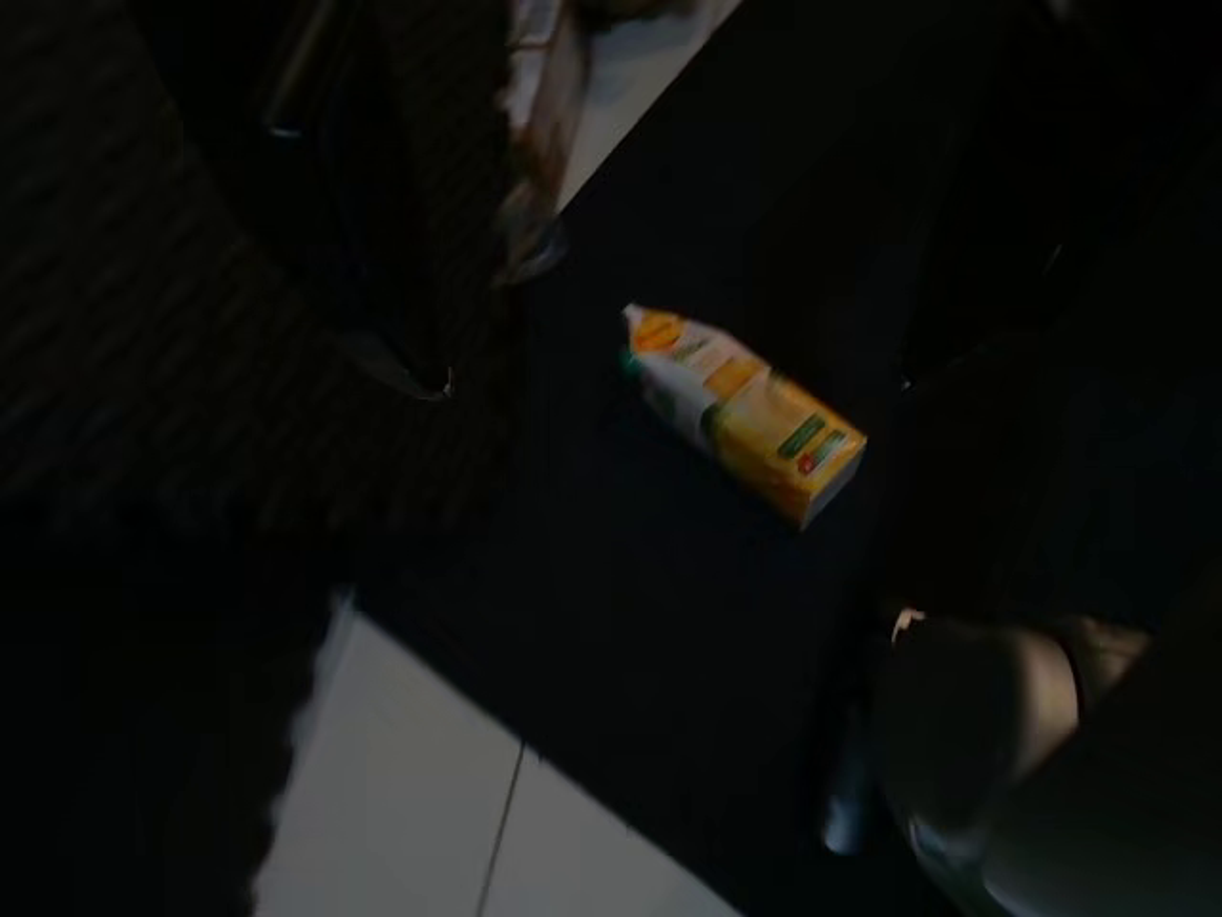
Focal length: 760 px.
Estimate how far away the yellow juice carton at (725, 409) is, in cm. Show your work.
Actual size ≈ 8.5 cm
Edge pixels: (697, 445), (763, 362)
Size in pixels = √((763 - 697)² + (445 - 362)²) = 106 px
Depth = focal length × actual size / size in pixels = 760 × 8.5 / 106 = 60.9 cm
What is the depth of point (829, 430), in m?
0.580
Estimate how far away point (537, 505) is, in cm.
66.2
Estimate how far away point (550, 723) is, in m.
0.593
